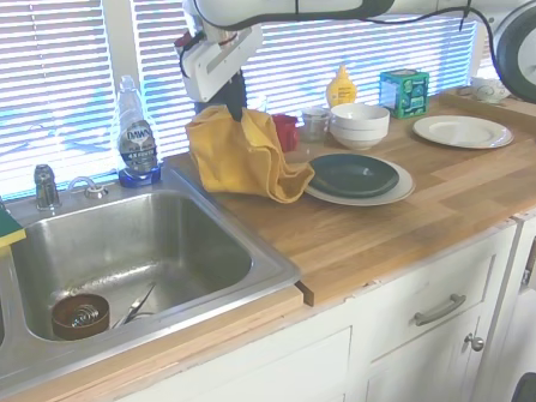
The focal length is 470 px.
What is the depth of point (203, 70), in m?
0.75
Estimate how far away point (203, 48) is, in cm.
75.6
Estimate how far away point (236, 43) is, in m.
0.81
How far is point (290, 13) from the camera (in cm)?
58.8
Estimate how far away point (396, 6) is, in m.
0.57
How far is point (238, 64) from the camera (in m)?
0.82
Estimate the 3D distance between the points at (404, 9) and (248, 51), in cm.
32.4
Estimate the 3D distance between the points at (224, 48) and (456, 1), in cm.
36.4
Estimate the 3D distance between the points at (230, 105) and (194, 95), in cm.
11.9
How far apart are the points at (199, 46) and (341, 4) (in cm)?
26.4
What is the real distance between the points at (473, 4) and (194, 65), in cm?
38.9
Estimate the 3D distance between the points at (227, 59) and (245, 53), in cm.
5.3
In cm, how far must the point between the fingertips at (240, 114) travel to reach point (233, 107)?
2.8
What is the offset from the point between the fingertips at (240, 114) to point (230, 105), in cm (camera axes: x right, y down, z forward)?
-1.8, -1.4, -2.5
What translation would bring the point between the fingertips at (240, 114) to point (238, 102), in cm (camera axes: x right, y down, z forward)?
-0.5, -1.7, -3.6
